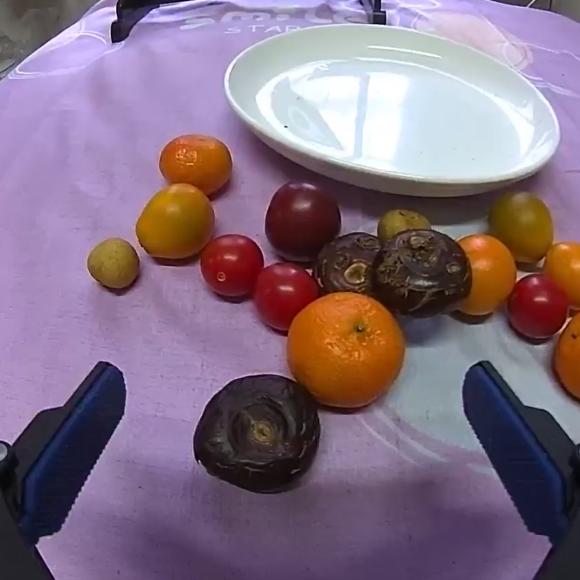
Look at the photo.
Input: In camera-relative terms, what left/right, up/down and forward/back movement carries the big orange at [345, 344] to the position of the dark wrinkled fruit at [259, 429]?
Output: 1.2 inches to the left, then 1.2 inches down, then 0.3 inches back.
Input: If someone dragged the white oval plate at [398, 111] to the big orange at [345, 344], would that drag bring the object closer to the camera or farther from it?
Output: Closer.
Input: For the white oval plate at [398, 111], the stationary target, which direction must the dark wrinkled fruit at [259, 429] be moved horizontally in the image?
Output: Right.
